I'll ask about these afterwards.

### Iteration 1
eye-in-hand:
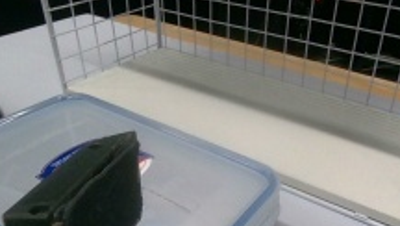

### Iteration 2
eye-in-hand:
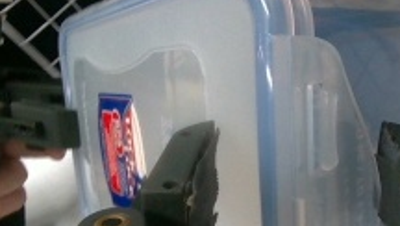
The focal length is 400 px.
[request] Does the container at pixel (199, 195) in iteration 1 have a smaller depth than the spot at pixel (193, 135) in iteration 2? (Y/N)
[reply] N
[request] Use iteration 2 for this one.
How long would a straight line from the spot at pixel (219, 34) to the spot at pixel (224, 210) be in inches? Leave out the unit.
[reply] 1.6
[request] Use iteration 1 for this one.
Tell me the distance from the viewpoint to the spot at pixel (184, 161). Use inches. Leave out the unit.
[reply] 9.8
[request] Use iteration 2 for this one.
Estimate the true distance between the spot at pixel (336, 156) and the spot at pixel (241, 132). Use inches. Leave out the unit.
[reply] 0.9
